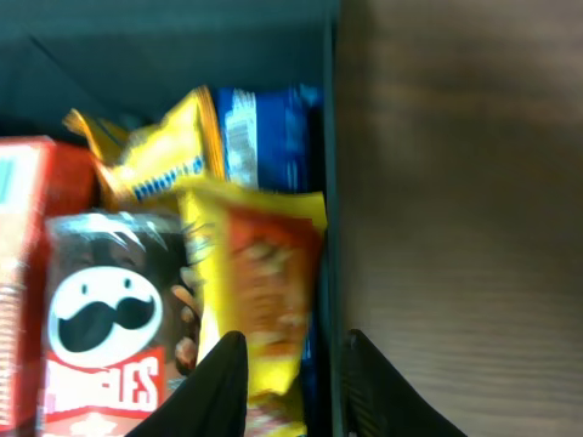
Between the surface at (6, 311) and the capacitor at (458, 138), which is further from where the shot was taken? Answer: Not in view
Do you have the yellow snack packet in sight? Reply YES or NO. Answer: YES
